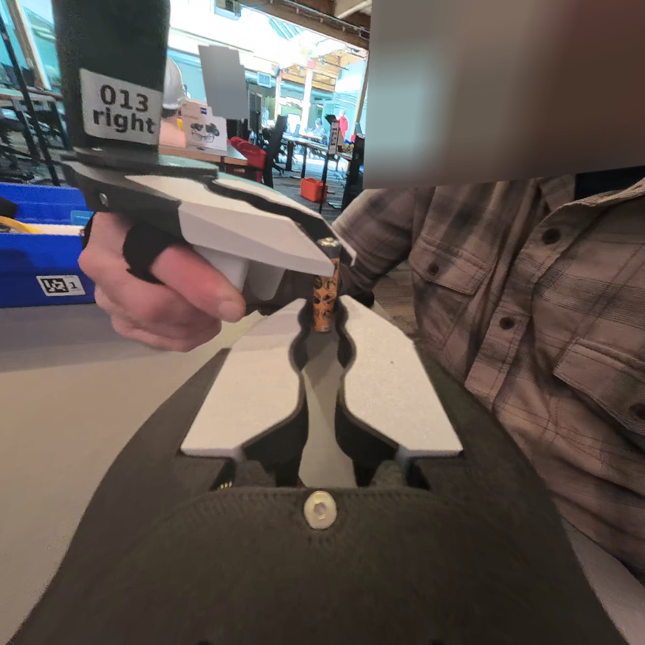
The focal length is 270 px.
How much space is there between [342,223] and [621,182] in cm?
28.1

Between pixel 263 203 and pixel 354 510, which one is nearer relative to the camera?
pixel 354 510

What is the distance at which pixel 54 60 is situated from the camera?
4422 millimetres

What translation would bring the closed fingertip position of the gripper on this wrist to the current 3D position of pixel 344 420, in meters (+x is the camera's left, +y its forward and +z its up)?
(-0.005, -0.073, -0.036)

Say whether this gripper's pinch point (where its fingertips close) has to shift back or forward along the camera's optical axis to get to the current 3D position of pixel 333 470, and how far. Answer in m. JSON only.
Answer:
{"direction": "forward", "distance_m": 0.108}

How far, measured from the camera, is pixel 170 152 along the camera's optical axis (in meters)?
1.41

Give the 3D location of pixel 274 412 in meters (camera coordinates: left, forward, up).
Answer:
(0.013, 0.071, -0.024)

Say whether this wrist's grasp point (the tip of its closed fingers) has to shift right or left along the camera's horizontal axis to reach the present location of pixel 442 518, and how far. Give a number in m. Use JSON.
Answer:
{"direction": "right", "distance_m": 0.021}

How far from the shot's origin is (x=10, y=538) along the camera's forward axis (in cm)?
17.9

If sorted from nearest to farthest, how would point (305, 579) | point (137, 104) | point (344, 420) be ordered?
point (305, 579), point (344, 420), point (137, 104)

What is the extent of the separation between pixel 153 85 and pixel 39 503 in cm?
29.1

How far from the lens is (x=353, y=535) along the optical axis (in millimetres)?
46

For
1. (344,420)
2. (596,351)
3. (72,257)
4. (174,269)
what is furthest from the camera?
(72,257)

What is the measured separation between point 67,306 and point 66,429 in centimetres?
21.1

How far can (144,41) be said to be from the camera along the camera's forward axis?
0.452 ft

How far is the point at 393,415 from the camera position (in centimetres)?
7.1

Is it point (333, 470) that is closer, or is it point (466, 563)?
point (466, 563)

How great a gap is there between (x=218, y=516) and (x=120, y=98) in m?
0.20

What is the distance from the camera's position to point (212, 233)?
10.8 centimetres

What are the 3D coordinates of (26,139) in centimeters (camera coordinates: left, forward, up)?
(368.6, 336.5, 227.0)

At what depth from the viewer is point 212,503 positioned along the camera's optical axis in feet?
0.16

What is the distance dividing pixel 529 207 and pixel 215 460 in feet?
1.05

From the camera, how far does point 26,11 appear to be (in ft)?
13.94

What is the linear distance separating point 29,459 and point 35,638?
0.894ft

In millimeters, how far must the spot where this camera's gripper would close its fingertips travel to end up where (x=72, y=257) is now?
370

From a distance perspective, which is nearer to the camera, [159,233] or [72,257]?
[159,233]

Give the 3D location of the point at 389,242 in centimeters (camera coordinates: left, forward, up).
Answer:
(-9.5, 38.3, 11.3)
